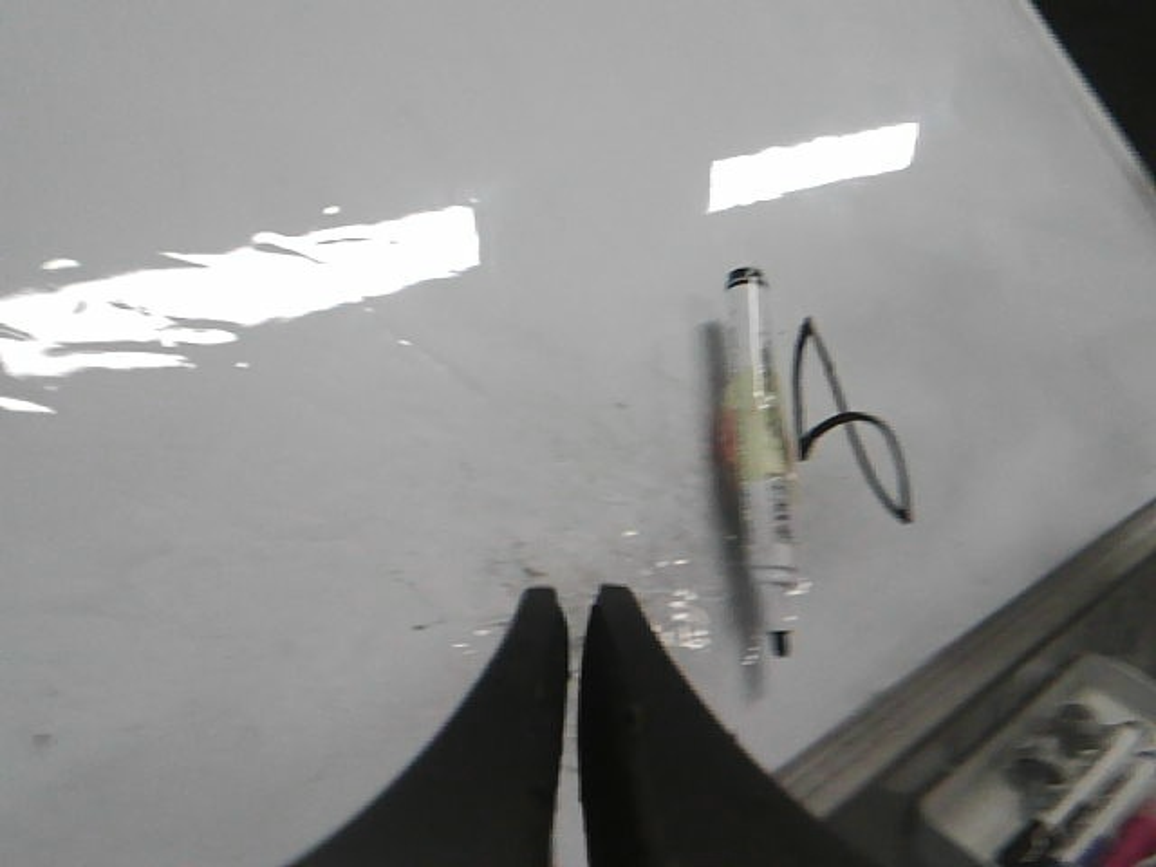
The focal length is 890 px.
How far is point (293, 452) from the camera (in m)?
0.23
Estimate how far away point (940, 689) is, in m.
0.30
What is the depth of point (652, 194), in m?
0.33
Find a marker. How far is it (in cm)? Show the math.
Pixel: (752, 398)
Opposite edges: (732, 271), (789, 650)
Apparent size = sqrt((789 - 732)**2 + (650 - 271)**2) = 383 px
Real size ~ 12.9 cm
Depth = focal length * real size / apparent size = 890 * 12.9 / 383 = 30.0 cm
